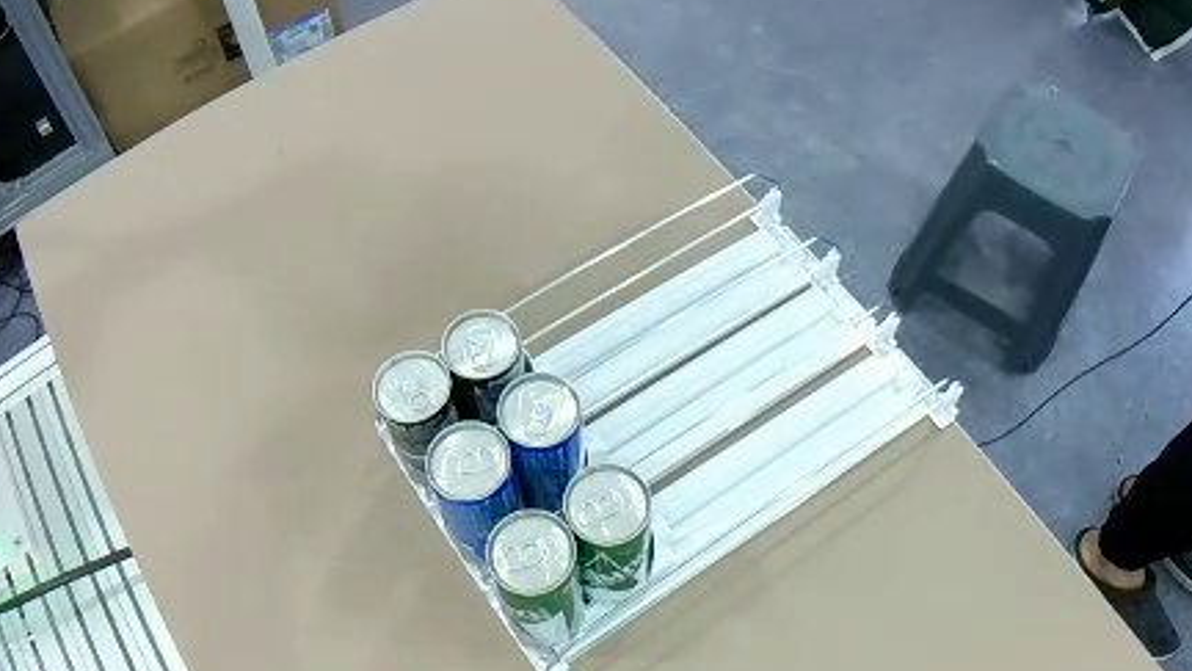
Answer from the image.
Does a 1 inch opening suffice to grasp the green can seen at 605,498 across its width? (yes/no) No.
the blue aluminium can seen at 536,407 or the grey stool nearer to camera blue aluminium can
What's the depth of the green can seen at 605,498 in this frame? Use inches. 22.7
